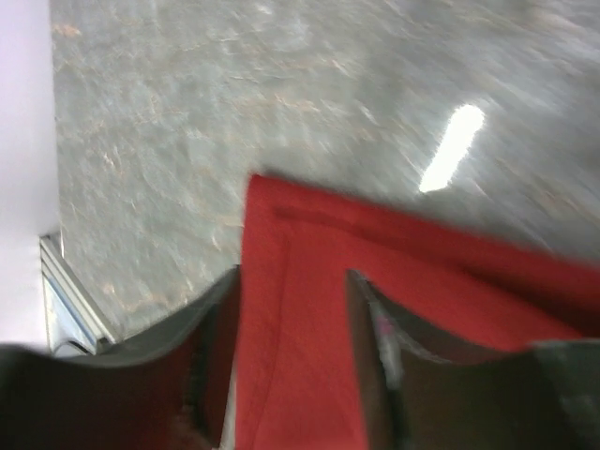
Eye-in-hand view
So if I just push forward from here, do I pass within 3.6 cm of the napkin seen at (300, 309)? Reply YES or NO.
NO
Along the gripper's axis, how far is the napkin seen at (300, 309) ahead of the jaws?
0.027 m
